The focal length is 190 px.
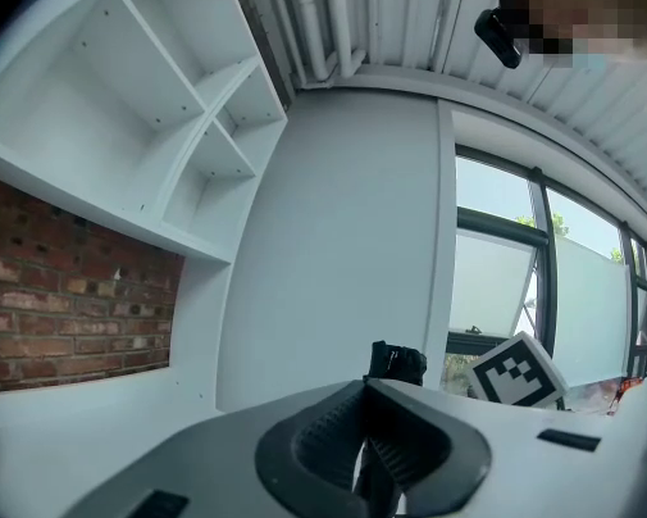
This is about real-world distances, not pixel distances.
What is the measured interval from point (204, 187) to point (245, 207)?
0.780 ft

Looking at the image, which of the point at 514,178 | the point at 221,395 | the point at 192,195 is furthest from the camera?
the point at 514,178

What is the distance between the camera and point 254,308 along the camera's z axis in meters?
0.89

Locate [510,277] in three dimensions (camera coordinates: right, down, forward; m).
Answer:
(1.357, 0.105, 1.014)

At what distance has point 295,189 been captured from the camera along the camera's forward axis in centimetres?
101.1

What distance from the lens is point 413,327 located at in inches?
28.59

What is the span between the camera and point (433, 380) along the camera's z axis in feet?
2.10

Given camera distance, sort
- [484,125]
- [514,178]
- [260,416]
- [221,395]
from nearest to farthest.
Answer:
[260,416] < [221,395] < [484,125] < [514,178]

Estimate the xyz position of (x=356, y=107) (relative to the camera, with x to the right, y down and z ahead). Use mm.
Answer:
(181, -1024, 1126)

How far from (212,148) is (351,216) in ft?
2.03

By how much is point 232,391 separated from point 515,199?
2.30 metres

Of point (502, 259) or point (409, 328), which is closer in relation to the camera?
point (409, 328)

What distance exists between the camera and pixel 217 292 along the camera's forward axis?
23.58 inches

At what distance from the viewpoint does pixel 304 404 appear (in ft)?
0.24

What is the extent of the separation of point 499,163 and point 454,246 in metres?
1.17

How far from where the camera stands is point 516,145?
943mm

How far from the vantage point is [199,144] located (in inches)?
20.86

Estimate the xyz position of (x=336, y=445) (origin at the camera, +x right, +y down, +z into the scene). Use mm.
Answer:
(2, 83, 64)

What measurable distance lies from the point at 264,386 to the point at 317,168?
1119mm

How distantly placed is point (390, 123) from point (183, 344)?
4.899ft

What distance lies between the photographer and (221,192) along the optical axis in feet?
2.25

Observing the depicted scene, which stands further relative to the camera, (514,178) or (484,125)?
(514,178)

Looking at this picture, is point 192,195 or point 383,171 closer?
point 192,195
